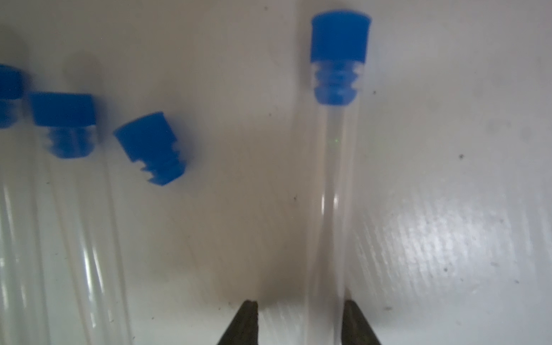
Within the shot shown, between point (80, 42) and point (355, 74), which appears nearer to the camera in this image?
point (355, 74)

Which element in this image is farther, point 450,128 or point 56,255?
point 56,255

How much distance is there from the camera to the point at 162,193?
3.93 inches

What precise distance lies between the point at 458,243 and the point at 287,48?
8.4 centimetres

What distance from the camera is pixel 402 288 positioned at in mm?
86

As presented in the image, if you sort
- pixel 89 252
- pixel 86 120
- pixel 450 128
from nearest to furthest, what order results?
pixel 450 128 → pixel 86 120 → pixel 89 252

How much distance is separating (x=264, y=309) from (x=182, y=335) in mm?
45

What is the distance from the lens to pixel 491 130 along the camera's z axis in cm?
6.6

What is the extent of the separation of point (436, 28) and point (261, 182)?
70 millimetres

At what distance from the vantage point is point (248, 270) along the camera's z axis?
9.9 centimetres

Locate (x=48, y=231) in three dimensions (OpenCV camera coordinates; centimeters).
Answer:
(-10.1, 2.5, 11.7)

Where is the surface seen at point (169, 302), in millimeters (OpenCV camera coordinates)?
(-48, 55, 113)

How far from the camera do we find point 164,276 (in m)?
0.11

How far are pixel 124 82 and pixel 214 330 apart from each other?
0.10 metres

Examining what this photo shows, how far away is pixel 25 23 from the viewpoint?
0.312 ft

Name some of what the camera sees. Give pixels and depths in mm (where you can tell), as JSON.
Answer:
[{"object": "loose blue stopper", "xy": [149, 147], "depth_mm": 82}, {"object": "stoppered tube", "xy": [329, 205]}, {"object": "white counter", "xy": [494, 76], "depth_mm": 63}]

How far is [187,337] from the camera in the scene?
0.12 metres

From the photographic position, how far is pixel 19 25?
3.76 inches
